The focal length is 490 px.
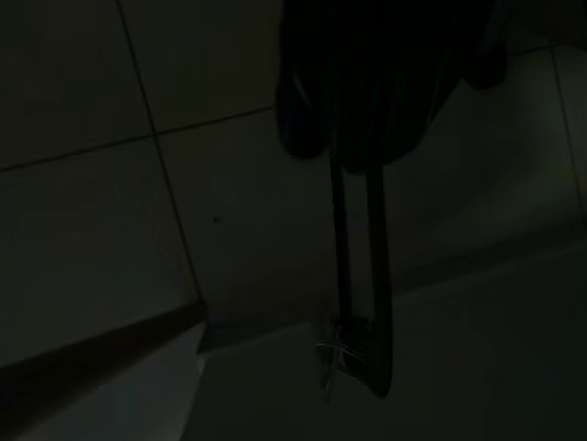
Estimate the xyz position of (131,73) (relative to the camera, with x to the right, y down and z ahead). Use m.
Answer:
(-0.209, -0.190, 0.641)

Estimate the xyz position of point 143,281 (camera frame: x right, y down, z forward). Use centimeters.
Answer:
(-19.2, 7.9, 64.6)

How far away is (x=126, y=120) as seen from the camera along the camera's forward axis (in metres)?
0.64

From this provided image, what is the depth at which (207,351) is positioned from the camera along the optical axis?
0.57 m

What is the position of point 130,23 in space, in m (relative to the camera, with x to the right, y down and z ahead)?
(-0.206, -0.250, 0.624)

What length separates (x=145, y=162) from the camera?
0.64 metres

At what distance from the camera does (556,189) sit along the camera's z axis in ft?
2.16

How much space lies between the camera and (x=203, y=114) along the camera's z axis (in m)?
0.62

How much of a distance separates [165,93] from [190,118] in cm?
4.9

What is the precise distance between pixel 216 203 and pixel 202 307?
0.434 ft

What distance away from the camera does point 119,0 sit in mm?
611

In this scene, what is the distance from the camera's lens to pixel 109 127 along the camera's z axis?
25.31 inches

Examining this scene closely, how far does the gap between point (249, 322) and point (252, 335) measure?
3.6 centimetres

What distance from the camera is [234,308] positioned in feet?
2.08

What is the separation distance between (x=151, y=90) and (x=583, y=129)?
1.940 ft

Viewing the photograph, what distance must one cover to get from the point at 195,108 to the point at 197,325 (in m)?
0.27

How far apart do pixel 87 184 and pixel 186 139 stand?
0.461 feet

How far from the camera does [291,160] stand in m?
0.62
